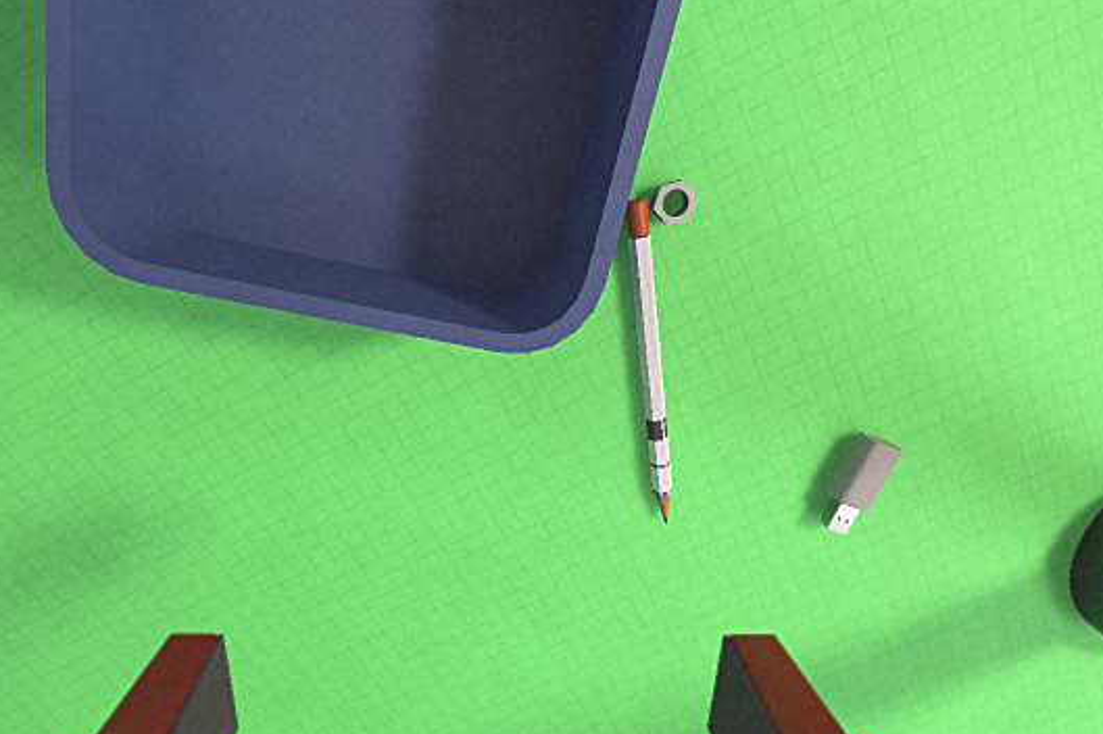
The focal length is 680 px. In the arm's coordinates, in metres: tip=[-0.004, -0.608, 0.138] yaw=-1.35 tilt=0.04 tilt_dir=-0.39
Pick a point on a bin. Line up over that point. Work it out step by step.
Bin: at (361, 96)
Spot straight below the gripper: (465, 391)
Gap right in the picture ≈ -0.032 m
Gap up in the picture ≈ 0.098 m
Picture right, in the arm's axes = (cos(yaw), sin(yaw)) = (cos(-1.35), sin(-1.35)) = (0.219, -0.976)
Picture up, in the arm's axes = (-sin(yaw), cos(yaw)) = (0.976, 0.219)
Move = gap right × picture right + gap up × picture up = -0.032 × (0.219, -0.976) + 0.098 × (0.976, 0.219) = (0.089, 0.053) m
New position = tip + move = (-0.004, -0.608) + (0.089, 0.053) = (0.085, -0.555) m
Distance to move = √(0.089² + 0.053²) = 0.104 m
Lined up to begin with (within 0.02 m)? 0.104 ≥ 0.02, so no
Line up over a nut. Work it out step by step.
Nut: at (682, 211)
Spot straight below the gripper: (465, 391)
Gap right in the picture ≈ 0.072 m
Gap up in the picture ≈ 0.065 m
Picture right, in the arm's axes = (cos(yaw), sin(yaw)) = (cos(-1.35), sin(-1.35)) = (0.219, -0.976)
Picture up, in the arm's axes = (-sin(yaw), cos(yaw)) = (0.976, 0.219)
Move = gap right × picture right + gap up × picture up = 0.072 × (0.219, -0.976) + 0.065 × (0.976, 0.219) = (0.079, -0.056) m
New position = tip + move = (-0.004, -0.608) + (0.079, -0.056) = (0.075, -0.664) m
Distance to move = √(0.079² + (-0.056)²) = 0.097 m
Lined up to begin with (within 0.02 m)? 0.097 ≥ 0.02, so no
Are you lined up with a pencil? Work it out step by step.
Pencil: at (649, 349)
Spot straight below the gripper: (465, 391)
Gap right in the picture ≈ 0.065 m
Gap up in the picture ≈ 0.018 m
Picture right, in the arm's axes = (cos(yaw), sin(yaw)) = (cos(-1.35), sin(-1.35)) = (0.219, -0.976)
Picture up, in the arm's axes = (-sin(yaw), cos(yaw)) = (0.976, 0.219)
Move = gap right × picture right + gap up × picture up = 0.065 × (0.219, -0.976) + 0.018 × (0.976, 0.219) = (0.032, -0.059) m
New position = tip + move = (-0.004, -0.608) + (0.032, -0.059) = (0.028, -0.667) m
Distance to move = √(0.032² + (-0.059)²) = 0.067 m
Lined up (within 0.02 m)? 0.067 ≥ 0.02, so no
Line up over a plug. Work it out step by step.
Plug: at (860, 480)
Spot straight below the gripper: (465, 391)
Gap right in the picture ≈ 0.148 m
Gap up in the picture ≈ -0.032 m
Picture right, in the arm's axes = (cos(yaw), sin(yaw)) = (cos(-1.35), sin(-1.35)) = (0.219, -0.976)
Picture up, in the arm's axes = (-sin(yaw), cos(yaw)) = (0.976, 0.219)
Move = gap right × picture right + gap up × picture up = 0.148 × (0.219, -0.976) + (-0.032) × (0.976, 0.219) = (0.001, -0.151) m
New position = tip + move = (-0.004, -0.608) + (0.001, -0.151) = (-0.003, -0.759) m
Distance to move = √(0.001² + (-0.151)²) = 0.151 m
Lined up to begin with (within 0.02 m)? 0.151 ≥ 0.02, so no
